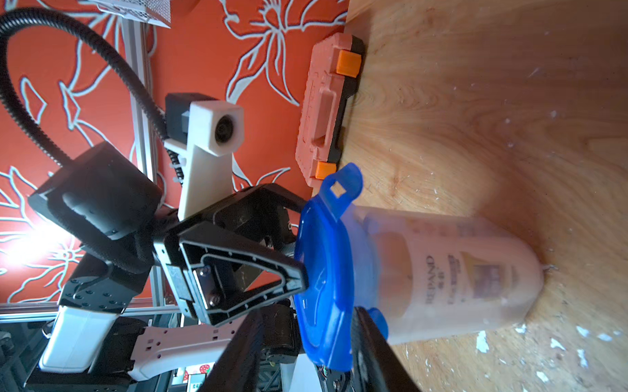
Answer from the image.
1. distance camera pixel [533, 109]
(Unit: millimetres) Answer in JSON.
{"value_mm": 162}
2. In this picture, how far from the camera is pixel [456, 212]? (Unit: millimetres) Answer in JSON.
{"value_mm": 214}
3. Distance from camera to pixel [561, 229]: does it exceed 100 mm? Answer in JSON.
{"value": true}
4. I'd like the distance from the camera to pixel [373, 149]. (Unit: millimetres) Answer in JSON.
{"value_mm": 356}
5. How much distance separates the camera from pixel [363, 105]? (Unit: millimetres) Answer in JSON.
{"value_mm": 398}
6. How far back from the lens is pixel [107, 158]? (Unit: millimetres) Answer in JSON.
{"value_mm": 176}
